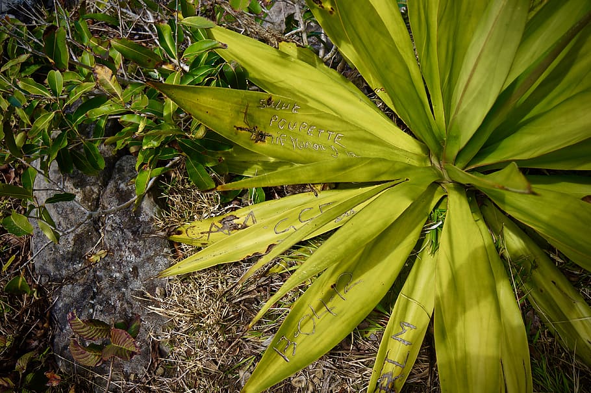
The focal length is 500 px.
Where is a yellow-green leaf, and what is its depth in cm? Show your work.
Pixel: (278, 125)
Edges: (150, 84), (425, 162)
Size in pixels = √((425 − 150)² + (162 − 84)²) = 286 px
True size ≈ 61.1 cm
Distance from the camera = focal length × true size ÷ size in pixels = 500 × 61.1 ÷ 286 = 106.8 cm
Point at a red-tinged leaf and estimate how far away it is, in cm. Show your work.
Pixel: (88, 327)
Edges: (67, 320), (108, 334)
Size in pixels = √((108 − 67)² + (334 − 320)²) = 43 px
True size ≈ 10.7 cm
Distance from the camera = focal length × true size ÷ size in pixels = 500 × 10.7 ÷ 43 = 124.4 cm
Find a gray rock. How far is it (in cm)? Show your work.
Pixel: (108, 273)
Edges: (112, 156), (113, 380)
Size in pixels = √((113 − 112)² + (380 − 156)²) = 224 px
True size ≈ 63.3 cm
Distance from the camera = focal length × true size ÷ size in pixels = 500 × 63.3 ÷ 224 = 141.3 cm
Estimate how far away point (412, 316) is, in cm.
106.1
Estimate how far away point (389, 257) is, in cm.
107.7
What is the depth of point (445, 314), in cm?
96.6
